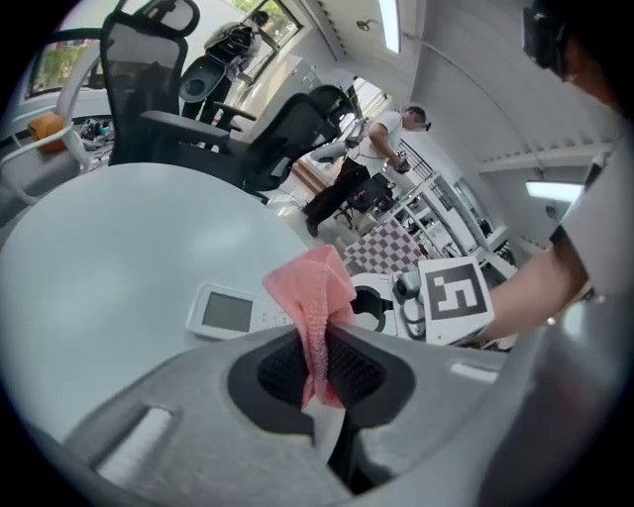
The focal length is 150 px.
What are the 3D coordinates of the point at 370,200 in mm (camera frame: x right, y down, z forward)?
(1077, -980, 2767)

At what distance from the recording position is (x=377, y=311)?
17.5cm

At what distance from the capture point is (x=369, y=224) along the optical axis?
2649mm

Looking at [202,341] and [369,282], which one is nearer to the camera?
[202,341]

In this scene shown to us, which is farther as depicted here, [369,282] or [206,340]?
[369,282]

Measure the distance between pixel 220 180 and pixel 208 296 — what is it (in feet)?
0.778

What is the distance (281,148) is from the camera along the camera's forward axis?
0.797 m

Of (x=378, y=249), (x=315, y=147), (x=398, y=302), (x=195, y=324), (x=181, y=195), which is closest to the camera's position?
(x=195, y=324)

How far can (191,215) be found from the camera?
0.567 ft

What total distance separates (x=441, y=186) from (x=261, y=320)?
3.311 meters

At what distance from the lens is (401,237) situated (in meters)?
1.239

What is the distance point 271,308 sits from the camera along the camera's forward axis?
16.0 centimetres

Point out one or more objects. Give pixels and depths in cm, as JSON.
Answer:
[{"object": "pink cloth", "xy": [315, 292], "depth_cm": 9.3}, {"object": "remote", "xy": [233, 312], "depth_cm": 13.1}]

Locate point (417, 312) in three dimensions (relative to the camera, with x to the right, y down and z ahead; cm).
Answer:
(10.2, 6.3, 12.8)

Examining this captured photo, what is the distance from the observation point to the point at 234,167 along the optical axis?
2.350 ft

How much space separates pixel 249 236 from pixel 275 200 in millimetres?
1664

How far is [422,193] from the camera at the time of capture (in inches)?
87.60

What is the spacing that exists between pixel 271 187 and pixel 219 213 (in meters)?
0.965
